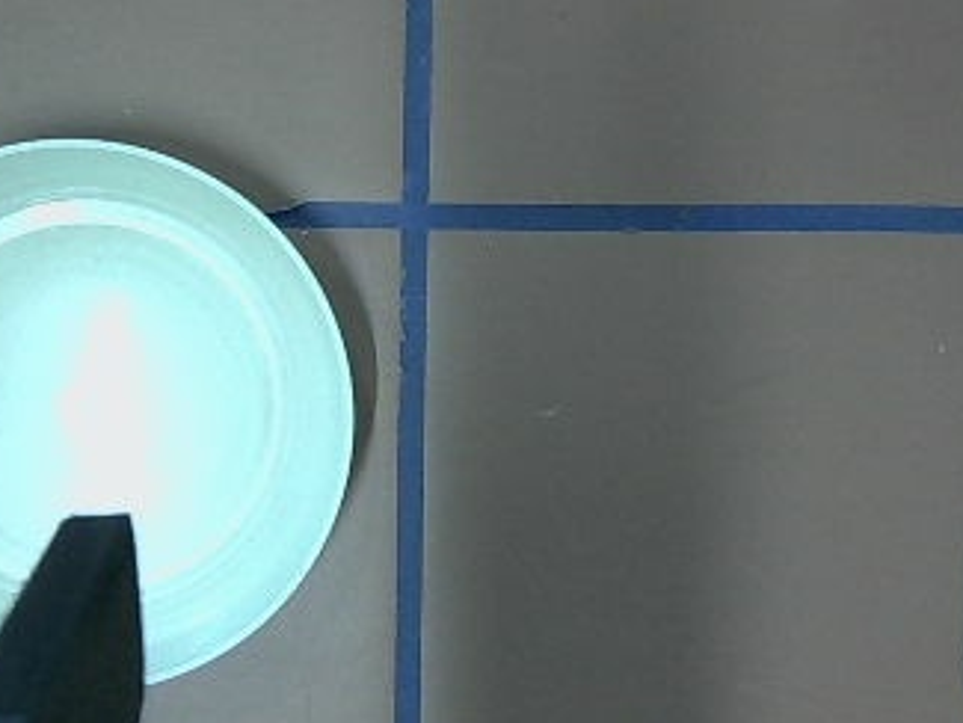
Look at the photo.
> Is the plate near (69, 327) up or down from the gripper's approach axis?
Down.
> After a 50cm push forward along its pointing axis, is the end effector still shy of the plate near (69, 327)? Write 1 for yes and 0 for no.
0
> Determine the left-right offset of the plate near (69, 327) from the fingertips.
Left: 0.160m.
